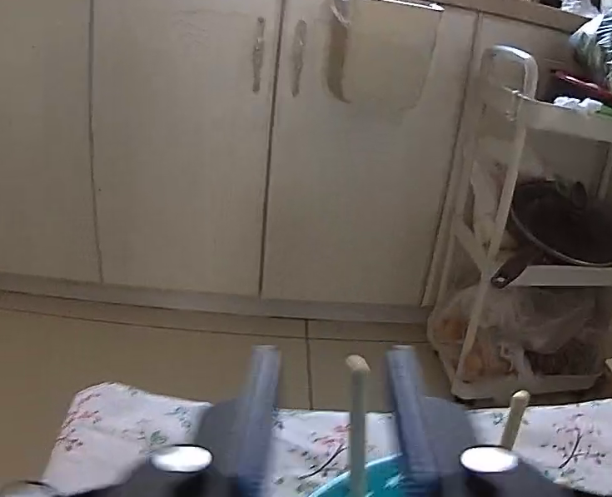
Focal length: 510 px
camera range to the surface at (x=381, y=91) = 0.84m
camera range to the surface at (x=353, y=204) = 1.05m
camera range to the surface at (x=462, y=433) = 0.09m
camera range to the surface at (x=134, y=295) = 1.15m
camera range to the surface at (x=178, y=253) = 1.10m
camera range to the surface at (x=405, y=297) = 1.17m
